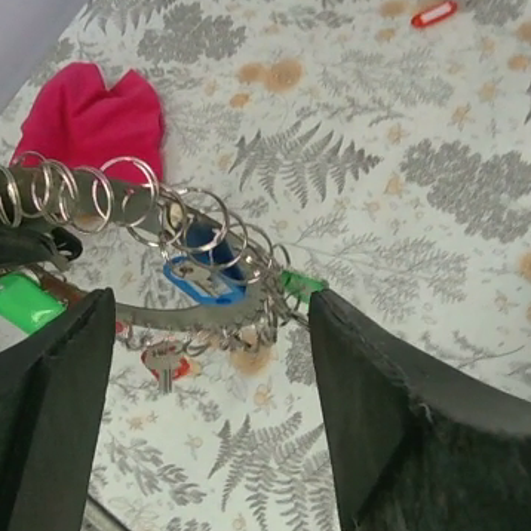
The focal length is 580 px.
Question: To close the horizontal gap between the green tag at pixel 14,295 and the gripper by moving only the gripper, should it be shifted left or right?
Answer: left

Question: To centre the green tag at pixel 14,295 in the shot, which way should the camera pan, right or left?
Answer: left

